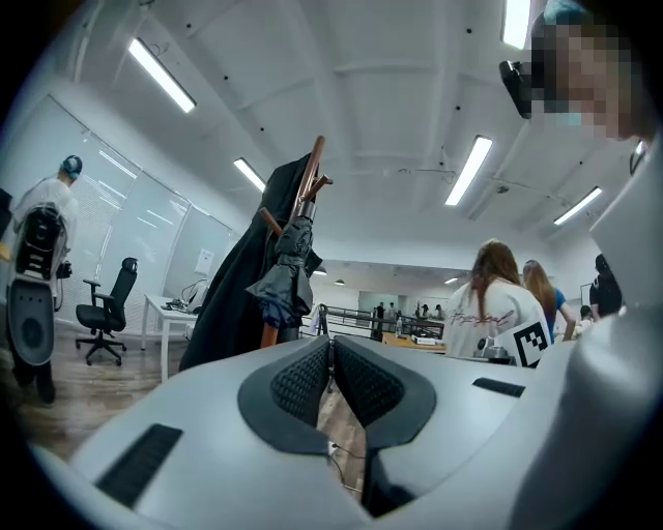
Quick one: depth of the spot at pixel 341,246?
About 4.04 m.
What is the depth value of the umbrella at 287,271?
About 0.27 m.
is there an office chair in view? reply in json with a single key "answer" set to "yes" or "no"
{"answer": "yes"}
I need to know which is nearer the camera, the spot at pixel 283,313 or the stand at 311,176.
The spot at pixel 283,313.
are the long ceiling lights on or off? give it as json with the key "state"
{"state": "on"}
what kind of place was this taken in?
it's a big bright indoor room with a white ceiling, like an office or workshop.
